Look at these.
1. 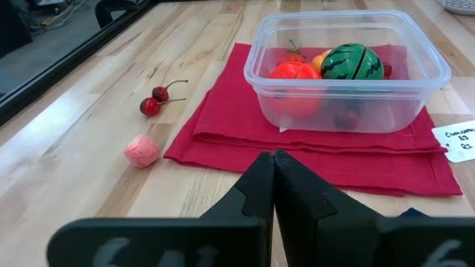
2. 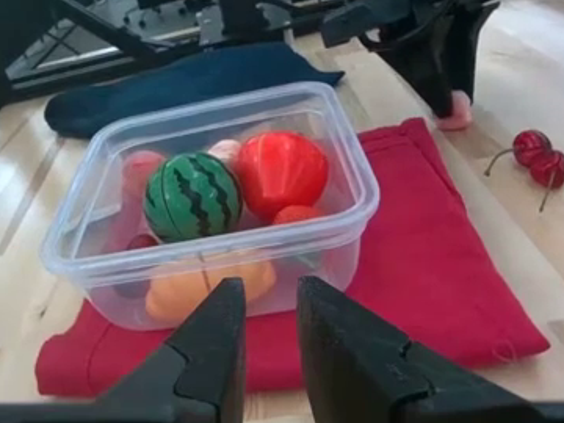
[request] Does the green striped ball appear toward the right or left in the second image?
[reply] Left.
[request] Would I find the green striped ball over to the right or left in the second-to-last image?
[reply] Right.
